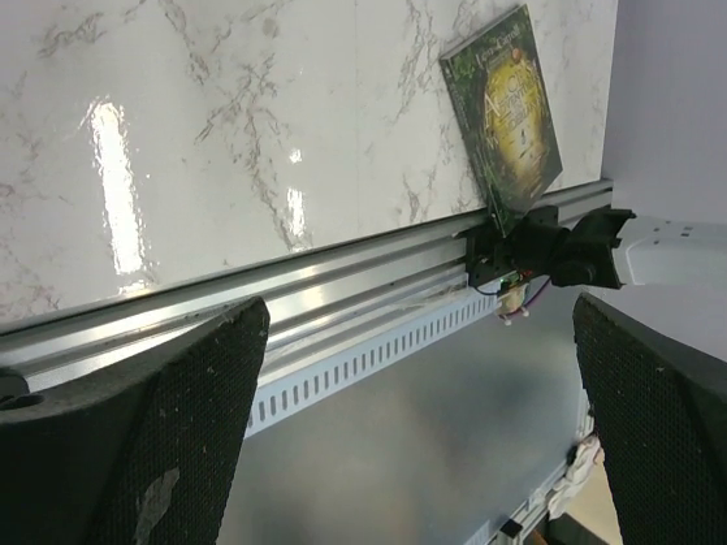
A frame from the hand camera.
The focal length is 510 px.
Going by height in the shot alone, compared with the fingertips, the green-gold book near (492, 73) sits higher.
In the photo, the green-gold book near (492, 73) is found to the right of the gripper.
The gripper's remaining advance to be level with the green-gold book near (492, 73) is 385 millimetres.
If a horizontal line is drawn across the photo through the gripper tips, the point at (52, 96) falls above it.
